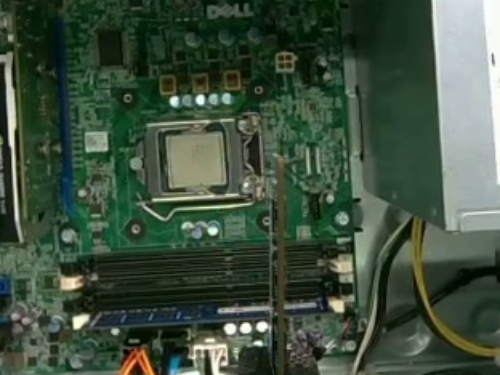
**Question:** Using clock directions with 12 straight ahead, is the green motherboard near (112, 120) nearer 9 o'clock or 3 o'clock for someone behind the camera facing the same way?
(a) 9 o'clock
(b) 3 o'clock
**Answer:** a

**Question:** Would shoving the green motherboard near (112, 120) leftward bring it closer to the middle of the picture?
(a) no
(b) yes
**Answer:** a

